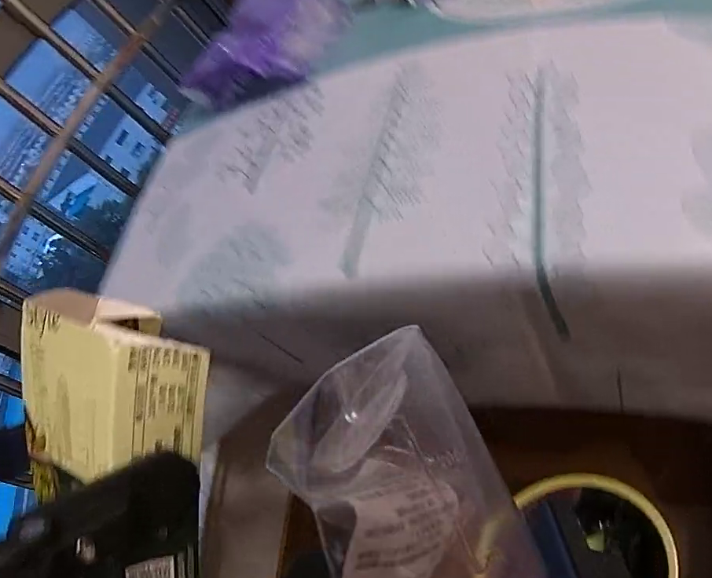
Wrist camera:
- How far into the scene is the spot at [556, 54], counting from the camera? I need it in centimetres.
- 23.0cm
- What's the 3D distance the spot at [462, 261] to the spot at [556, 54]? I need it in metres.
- 0.144m
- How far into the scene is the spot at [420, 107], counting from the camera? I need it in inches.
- 10.2in
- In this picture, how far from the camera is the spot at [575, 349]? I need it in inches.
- 8.4in
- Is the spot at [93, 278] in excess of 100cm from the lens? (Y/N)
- N
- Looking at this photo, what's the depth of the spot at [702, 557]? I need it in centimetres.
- 50.0cm
